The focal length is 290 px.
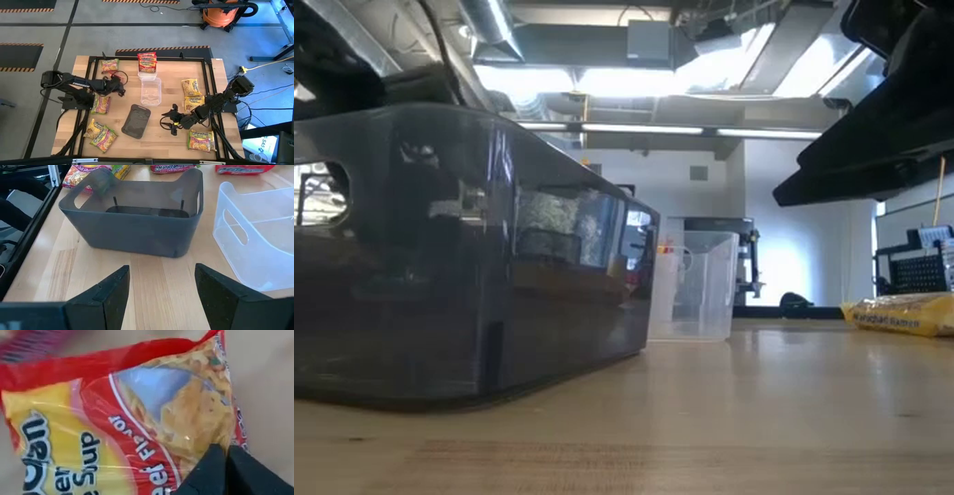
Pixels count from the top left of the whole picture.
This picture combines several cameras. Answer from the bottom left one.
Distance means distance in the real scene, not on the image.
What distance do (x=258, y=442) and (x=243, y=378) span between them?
3.2 centimetres

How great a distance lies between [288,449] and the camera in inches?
4.75

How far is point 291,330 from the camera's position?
0.133 meters

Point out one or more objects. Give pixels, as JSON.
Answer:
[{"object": "red-orange Maruchan packet", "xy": [122, 436]}]

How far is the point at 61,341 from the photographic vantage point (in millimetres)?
162

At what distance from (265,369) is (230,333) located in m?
0.026

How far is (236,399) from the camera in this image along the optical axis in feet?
0.436

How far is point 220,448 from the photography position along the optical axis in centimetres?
10.0

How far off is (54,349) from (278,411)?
12.0cm

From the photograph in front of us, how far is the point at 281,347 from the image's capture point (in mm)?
133

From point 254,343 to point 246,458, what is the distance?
2.88 inches

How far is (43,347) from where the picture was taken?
0.158 metres

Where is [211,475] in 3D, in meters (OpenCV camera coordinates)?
(0.018, 0.017, 0.077)

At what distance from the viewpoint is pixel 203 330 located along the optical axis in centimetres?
14.7

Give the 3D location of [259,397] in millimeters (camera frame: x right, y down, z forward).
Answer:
(53, -7, 130)
